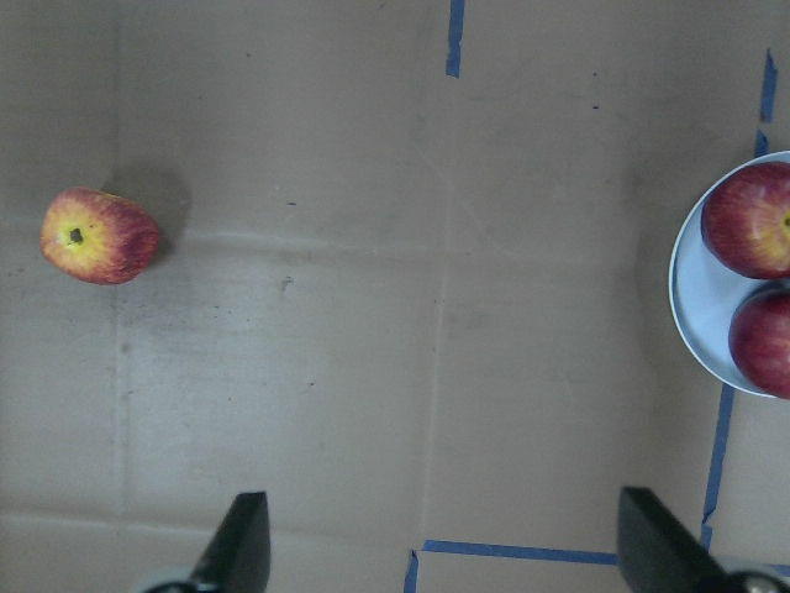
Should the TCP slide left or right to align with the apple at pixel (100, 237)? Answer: left
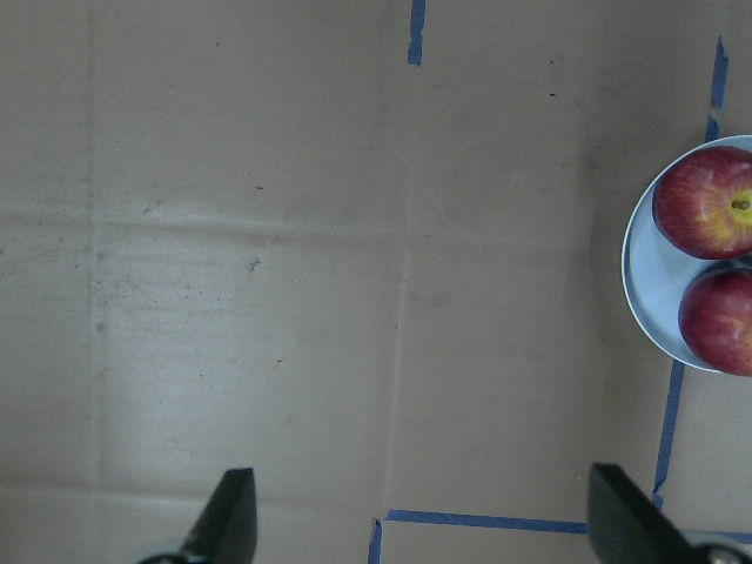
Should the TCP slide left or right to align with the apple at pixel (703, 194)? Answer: right
